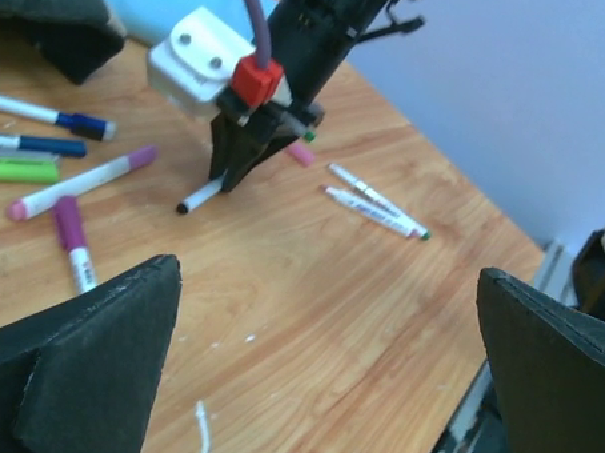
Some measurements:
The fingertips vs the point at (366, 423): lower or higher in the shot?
higher
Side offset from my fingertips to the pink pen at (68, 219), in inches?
6.3 to the left
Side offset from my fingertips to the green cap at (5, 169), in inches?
7.8 to the left
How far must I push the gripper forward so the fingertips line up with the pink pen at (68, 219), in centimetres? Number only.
11.3
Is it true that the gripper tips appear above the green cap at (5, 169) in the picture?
no
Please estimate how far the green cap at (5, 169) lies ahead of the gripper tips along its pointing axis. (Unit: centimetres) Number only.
13.5
